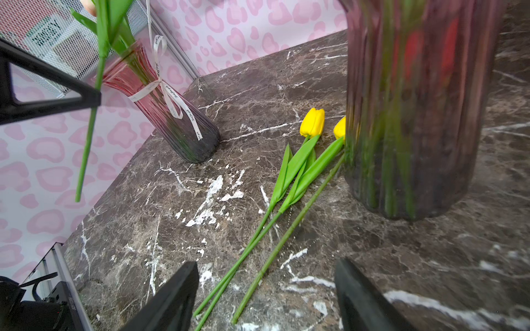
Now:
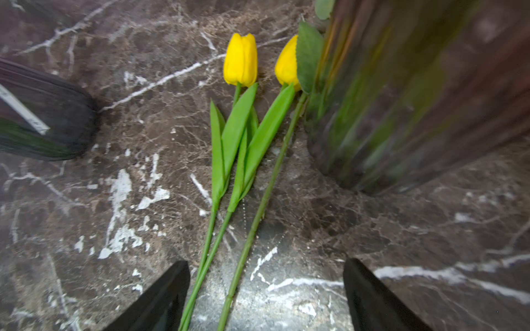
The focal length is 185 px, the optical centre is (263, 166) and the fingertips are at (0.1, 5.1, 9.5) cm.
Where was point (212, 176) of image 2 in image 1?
[274, 189]
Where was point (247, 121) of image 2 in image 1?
[307, 156]
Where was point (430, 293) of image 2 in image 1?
out of view
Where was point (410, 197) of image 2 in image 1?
[433, 236]
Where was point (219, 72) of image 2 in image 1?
[298, 129]
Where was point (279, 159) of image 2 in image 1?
[322, 185]
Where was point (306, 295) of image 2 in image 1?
[322, 294]
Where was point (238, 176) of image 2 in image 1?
[291, 191]
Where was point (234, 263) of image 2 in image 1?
[271, 252]
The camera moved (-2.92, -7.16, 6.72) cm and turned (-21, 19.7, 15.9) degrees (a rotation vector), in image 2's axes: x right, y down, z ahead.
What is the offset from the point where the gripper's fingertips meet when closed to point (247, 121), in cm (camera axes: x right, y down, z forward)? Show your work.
Same point in image 1: (307, 156)
Lens distortion: small
With the camera's turn undone = (307, 156) rotated by (21, -19.7, -15.9) degrees = (229, 81)
Parallax in y = 81 - 121 = -40 px
Pixels from centre = 81 - 166 = -85 px
Depth = (focal length · move down - pixels from centre · move ahead) / parallax = (185 · (-7.16) - (-85) · 6.72) / (-40) = (-1324.6 - (-571.2)) / (-40) = -753.4 / (-40) = 18.8 cm
Right of the camera ≈ -1.6 cm
Down from the camera ≈ -4.2 cm
Offset = (right, down, depth) - fingertips = (-1.6, -4.2, 18.8) - (0.1, 5.1, 9.5) = (-1.7, -9.3, 9.3) cm
Would the fingertips close on that exact spot? no
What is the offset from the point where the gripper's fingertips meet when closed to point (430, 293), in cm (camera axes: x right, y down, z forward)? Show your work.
Same point in image 1: out of view, so can't triangulate
Estimated depth ≈ 13.9 cm
Right of the camera ≈ 12.6 cm
Down from the camera ≈ 9.0 cm
Offset = (right, down, depth) - fingertips = (12.6, 9.0, 13.9) - (0.1, 5.1, 9.5) = (12.5, 3.9, 4.4) cm
Would the fingertips close on that exact spot? no
